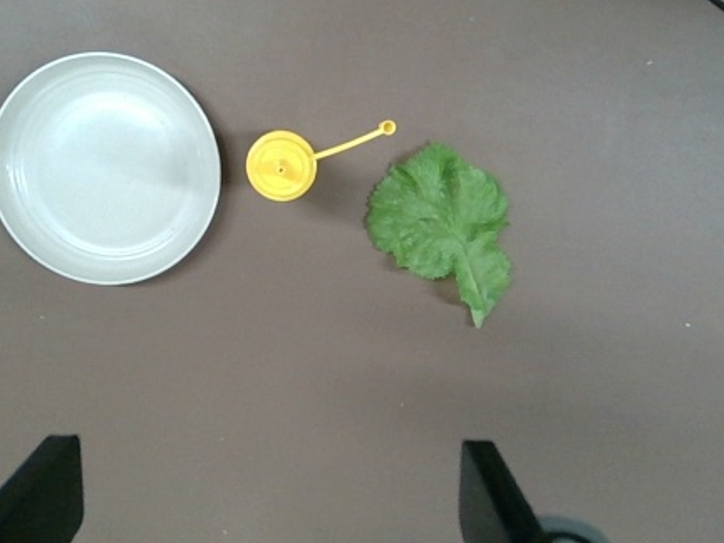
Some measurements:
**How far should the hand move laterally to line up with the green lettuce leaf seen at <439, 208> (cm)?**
Around 12cm right.

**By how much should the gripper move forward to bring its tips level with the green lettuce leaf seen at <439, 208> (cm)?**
About 42cm along the axis.

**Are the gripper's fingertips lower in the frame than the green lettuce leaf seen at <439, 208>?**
Yes.

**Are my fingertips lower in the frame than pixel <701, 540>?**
No.

